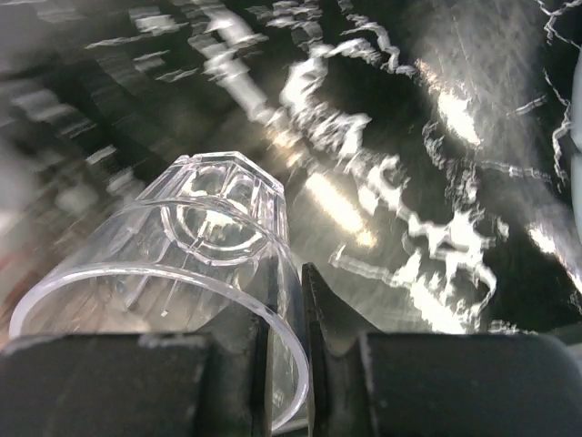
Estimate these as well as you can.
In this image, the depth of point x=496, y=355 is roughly 3.2 cm.
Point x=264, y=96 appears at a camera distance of 17.7 cm.
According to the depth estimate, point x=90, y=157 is 22.2 cm from the camera.
